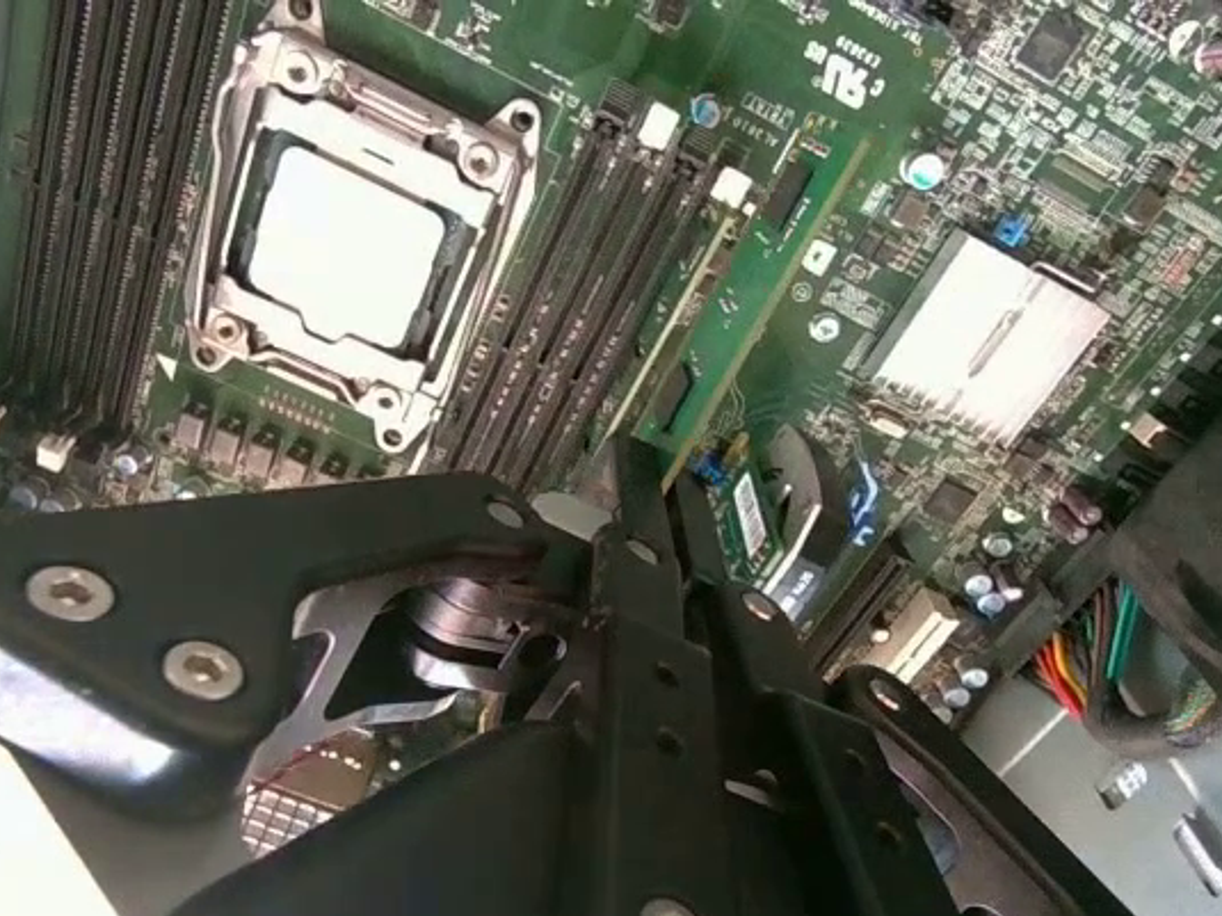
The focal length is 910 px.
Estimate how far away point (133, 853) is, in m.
0.07
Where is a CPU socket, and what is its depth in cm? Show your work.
Position in the image: (364, 206)
Opposite edges: (304, 386), (395, 84)
Apparent size = sqrt((395 - 304)^2 + (386 - 84)^2) = 315 px
Actual size: about 8.3 cm
Depth = focal length * actual size / apparent size = 910 * 8.3 / 315 = 24.0 cm
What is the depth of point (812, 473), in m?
0.21
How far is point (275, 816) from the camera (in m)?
0.28
